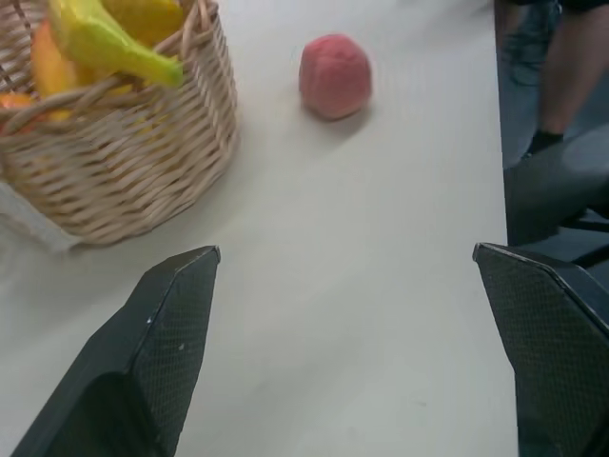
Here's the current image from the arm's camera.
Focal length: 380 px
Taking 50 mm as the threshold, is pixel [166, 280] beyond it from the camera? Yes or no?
yes
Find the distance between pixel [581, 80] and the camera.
893 mm
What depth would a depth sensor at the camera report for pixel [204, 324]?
87 mm
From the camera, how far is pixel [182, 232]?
250 mm
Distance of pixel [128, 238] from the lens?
250 mm
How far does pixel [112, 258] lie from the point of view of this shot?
243 mm
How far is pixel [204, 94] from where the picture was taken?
212 mm
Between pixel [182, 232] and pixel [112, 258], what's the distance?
47 mm
